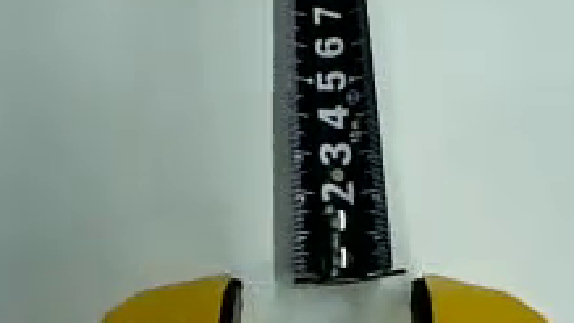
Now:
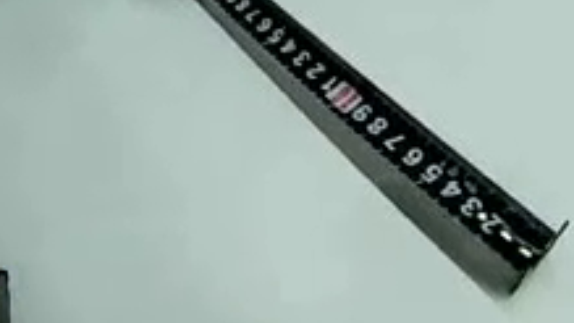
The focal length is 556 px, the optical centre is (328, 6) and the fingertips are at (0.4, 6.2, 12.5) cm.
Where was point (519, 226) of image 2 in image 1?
[362, 223]
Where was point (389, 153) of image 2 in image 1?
[307, 26]
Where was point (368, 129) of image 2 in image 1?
out of view
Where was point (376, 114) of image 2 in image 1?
out of view
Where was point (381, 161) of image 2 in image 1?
[291, 29]
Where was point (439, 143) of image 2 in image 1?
[366, 54]
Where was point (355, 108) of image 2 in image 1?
out of view
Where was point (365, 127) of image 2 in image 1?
out of view
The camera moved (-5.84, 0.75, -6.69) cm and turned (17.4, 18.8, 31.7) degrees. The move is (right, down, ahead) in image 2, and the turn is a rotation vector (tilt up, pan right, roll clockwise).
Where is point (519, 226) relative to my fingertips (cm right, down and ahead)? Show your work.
Match in image 1: (362, 223)
Lens distortion: too large to triangulate
Depth by eye ~ 17.3 cm
Right of the camera ~ 6.6 cm
Down from the camera ~ 7.6 cm
From the fingertips = (right, down, depth) - fingertips = (6.6, 7.6, 17.3) - (0.4, 6.2, 12.5) = (6.2, 1.4, 4.8) cm
Would the fingertips close on that exact spot? no
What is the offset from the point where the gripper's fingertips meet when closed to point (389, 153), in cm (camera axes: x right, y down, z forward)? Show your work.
Match in image 1: (307, 26)
Lens distortion: small
Corrected for the turn = (307, 26) rotated by (-17.4, -18.8, -31.7) degrees = (183, 266)
Parallax in x = 183 - 389 = -206 px
Pixels from centre = 183 - 328 = -145 px
Depth = (focal length * move right - pixels from centre * move ahead) / parallax = (556 * (-5.84) - (-145) * (-6.69)) / (-206) = (-3247.04 - 970.05) / (-206) = -4217.09 / (-206) = 20.5 cm
Right of the camera ~ 2.3 cm
Down from the camera ~ 5.6 cm
From the fingertips = (right, down, depth) - fingertips = (2.3, 5.6, 20.5) - (0.4, 6.2, 12.5) = (1.9, -0.6, 8.0) cm
Would the fingertips close on that exact spot? no
